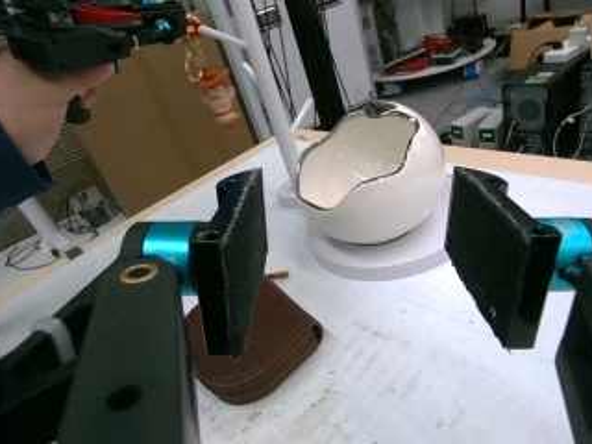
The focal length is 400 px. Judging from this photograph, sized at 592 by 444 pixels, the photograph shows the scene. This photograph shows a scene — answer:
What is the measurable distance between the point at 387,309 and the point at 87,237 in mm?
2113

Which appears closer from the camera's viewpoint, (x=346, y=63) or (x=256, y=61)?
(x=256, y=61)

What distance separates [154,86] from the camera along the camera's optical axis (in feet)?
5.959

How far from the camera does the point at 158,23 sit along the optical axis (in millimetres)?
361

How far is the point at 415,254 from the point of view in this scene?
1.081 ft

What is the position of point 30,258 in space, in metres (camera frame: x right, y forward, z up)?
(-1.460, 2.314, -0.200)

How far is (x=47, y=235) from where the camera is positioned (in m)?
2.171

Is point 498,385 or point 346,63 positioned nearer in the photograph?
point 498,385

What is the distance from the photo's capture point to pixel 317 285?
1.179ft

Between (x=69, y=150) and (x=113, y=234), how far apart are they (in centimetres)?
177.0

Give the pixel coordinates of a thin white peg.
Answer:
[232,37]

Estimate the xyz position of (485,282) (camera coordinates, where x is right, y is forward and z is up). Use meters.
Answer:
(0.045, 0.093, -0.014)

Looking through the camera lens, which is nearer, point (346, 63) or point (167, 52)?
point (167, 52)

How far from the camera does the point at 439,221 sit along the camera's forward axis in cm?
35.6

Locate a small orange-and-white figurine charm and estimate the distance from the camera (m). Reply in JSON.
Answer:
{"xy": [221, 98], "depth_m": 0.433}

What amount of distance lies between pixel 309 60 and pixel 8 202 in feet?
4.266

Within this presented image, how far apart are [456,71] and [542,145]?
1685 mm

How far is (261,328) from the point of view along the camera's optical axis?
11.75 inches

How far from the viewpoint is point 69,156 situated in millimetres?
2111
